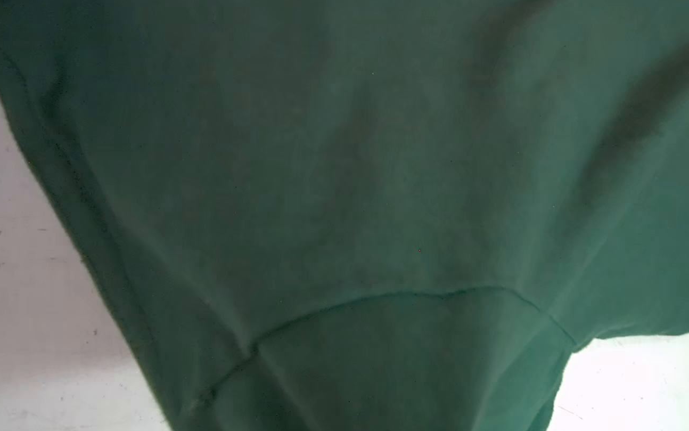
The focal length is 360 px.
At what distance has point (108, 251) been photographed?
15.4 cm

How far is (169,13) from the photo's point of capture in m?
0.152

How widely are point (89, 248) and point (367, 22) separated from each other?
0.438 ft

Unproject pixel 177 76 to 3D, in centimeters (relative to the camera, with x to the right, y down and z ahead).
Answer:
(-6.1, -4.8, 15.1)

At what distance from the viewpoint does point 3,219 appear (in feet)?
0.509

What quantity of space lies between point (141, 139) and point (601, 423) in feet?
0.888

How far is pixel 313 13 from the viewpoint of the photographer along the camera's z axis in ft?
0.488

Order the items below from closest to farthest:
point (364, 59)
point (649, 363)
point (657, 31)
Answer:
point (364, 59) < point (657, 31) < point (649, 363)

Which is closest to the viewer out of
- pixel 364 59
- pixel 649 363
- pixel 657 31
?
pixel 364 59

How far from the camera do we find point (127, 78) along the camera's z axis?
0.502 feet

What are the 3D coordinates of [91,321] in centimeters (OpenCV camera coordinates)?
(-9.6, 4.0, 15.8)

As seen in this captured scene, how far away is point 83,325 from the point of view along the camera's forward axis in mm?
157

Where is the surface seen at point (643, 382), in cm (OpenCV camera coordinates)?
(18.6, 9.7, 18.9)

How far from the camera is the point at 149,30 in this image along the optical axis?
15.2cm

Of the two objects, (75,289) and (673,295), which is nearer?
(75,289)

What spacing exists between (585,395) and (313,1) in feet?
0.774

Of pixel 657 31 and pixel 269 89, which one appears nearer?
pixel 269 89

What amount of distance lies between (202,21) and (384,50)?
6.9 cm

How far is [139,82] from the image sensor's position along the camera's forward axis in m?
0.153

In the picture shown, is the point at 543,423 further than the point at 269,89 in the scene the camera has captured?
Yes

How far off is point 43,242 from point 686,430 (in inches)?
14.09

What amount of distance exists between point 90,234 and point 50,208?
0.058ft

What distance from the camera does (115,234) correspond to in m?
0.155
